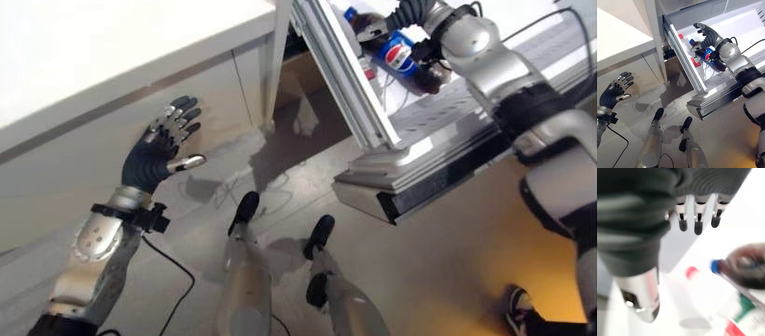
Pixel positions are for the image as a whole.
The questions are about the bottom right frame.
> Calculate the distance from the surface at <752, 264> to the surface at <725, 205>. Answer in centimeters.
7.0 cm
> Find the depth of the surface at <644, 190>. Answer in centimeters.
4.2 cm
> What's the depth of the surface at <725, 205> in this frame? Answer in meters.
0.120 m
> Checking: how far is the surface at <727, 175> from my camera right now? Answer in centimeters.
6.2 cm
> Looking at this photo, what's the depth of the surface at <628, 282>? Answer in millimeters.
70 mm
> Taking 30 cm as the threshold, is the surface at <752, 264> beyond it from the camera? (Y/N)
N
